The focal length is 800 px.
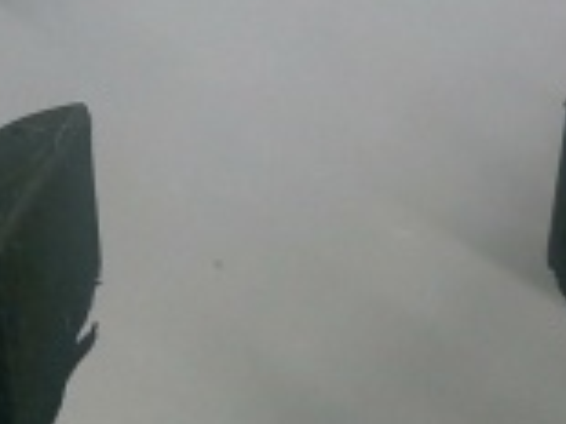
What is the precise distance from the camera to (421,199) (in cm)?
20.0

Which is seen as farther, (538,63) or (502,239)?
(538,63)

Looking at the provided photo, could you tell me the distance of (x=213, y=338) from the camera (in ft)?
0.601

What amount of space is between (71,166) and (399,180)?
12.6 centimetres

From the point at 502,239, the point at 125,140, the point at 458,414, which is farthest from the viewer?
the point at 125,140

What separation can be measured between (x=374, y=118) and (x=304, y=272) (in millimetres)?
50

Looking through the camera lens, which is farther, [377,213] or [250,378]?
[377,213]

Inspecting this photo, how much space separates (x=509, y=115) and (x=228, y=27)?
87 millimetres

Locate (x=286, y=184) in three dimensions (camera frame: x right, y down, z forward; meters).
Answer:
(0.001, -0.007, 0.205)

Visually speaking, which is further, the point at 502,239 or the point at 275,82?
the point at 275,82

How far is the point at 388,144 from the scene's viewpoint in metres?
0.211

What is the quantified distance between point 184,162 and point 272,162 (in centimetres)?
2.4

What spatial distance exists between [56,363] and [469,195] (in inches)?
5.37

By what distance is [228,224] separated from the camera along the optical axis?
0.200 metres

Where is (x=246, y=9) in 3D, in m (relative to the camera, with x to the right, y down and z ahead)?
(-0.011, -0.063, 0.243)

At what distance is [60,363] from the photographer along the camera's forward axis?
0.281ft

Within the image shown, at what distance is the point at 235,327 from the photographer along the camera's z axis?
0.184m

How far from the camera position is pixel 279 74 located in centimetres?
22.7

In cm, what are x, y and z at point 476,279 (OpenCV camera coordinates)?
(4.5, 1.6, 18.7)

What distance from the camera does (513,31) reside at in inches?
9.06

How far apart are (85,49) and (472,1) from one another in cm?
11.8

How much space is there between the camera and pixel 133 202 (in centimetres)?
20.6

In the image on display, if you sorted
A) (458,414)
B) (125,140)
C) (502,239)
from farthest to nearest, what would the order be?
(125,140) > (502,239) > (458,414)
